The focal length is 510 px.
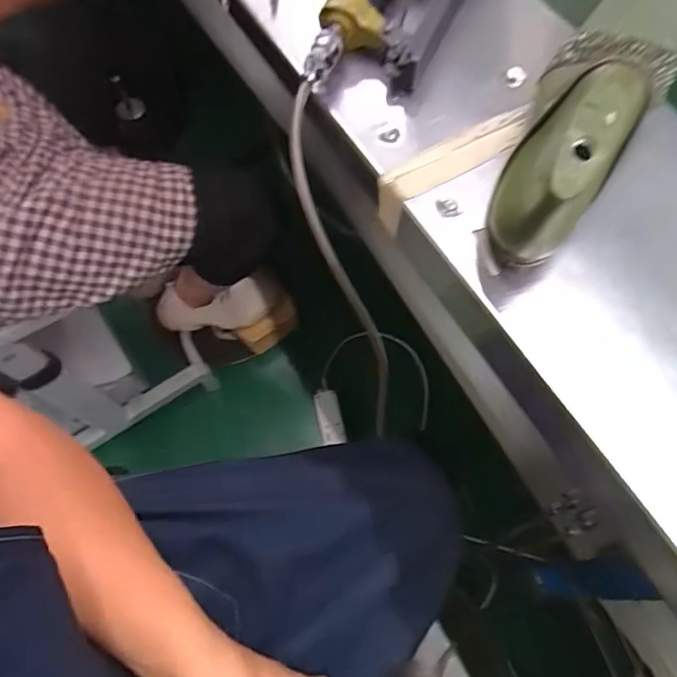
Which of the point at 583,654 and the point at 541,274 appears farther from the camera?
the point at 583,654

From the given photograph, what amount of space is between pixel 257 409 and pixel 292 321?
23.3cm

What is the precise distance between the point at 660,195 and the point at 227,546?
17.42 inches

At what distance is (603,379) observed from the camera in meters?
0.319

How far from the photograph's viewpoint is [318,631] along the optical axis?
43.8 centimetres

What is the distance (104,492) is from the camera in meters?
0.356

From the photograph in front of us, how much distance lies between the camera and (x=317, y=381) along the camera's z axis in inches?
45.47

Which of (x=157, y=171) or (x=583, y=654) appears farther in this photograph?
(x=583, y=654)

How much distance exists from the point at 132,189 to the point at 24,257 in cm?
14.3

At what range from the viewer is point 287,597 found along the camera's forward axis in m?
0.442

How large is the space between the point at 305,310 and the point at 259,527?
65.0 centimetres

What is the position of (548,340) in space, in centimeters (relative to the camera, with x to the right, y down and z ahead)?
(13.7, 0.1, 33.0)

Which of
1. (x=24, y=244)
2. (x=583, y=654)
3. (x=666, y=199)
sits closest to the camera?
(x=666, y=199)

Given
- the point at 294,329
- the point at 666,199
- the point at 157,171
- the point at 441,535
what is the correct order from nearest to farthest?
the point at 666,199
the point at 441,535
the point at 157,171
the point at 294,329

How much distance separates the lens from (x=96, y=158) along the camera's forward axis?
26.53 inches

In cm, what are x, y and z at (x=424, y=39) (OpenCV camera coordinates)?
(7.1, -24.6, 42.3)

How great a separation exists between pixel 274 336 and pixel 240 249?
397 millimetres

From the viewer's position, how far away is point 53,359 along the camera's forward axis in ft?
2.503

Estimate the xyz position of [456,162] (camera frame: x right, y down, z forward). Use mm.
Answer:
(91, -136, 397)

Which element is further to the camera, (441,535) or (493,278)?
(441,535)

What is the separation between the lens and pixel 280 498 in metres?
0.460

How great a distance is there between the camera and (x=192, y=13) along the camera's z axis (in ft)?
4.583

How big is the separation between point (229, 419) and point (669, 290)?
96.3 cm
